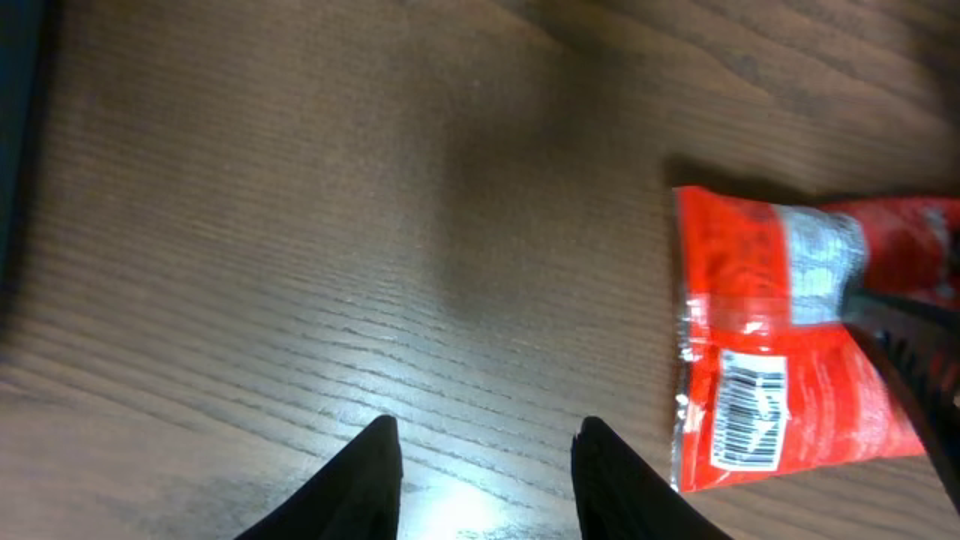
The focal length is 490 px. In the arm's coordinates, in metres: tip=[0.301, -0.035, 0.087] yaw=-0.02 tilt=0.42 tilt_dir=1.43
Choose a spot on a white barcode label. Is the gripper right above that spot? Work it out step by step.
White barcode label: pixel (752, 395)
Going straight down, the gripper lands at: (468, 348)
Offset right in the picture ~ 0.099 m
Offset up in the picture ~ -0.012 m
Picture right, in the arm's axes = (cos(yaw), sin(yaw)) = (cos(-0.02), sin(-0.02)) = (1.000, -0.020)
Picture up, in the arm's axes = (-sin(yaw), cos(yaw)) = (0.020, 1.000)
Move = offset right * picture right + offset up * picture up = 0.099 * (1.000, -0.020) + (-0.012) * (0.020, 1.000) = (0.099, -0.014) m
New position = tip + move = (0.301, -0.035) + (0.099, -0.014) = (0.400, -0.049) m
Length of the move = sqrt(0.099**2 + (-0.014)**2) = 0.100 m
Lined up (within 0.02 m)? 0.100 >= 0.02, so no
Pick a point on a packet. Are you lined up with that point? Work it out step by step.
Packet: pixel (788, 410)
Going straight down, the gripper lands at: (468, 348)
Offset right in the picture ~ 0.110 m
Offset up in the picture ~ -0.017 m
Picture right, in the arm's axes = (cos(yaw), sin(yaw)) = (cos(-0.02), sin(-0.02)) = (1.000, -0.020)
Picture up, in the arm's axes = (-sin(yaw), cos(yaw)) = (0.020, 1.000)
Move = offset right * picture right + offset up * picture up = 0.110 * (1.000, -0.020) + (-0.017) * (0.020, 1.000) = (0.110, -0.019) m
New position = tip + move = (0.301, -0.035) + (0.110, -0.019) = (0.411, -0.054) m
Length of the move = sqrt(0.110**2 + (-0.019)**2) = 0.112 m
Lined up (within 0.02 m)? 0.112 >= 0.02, so no
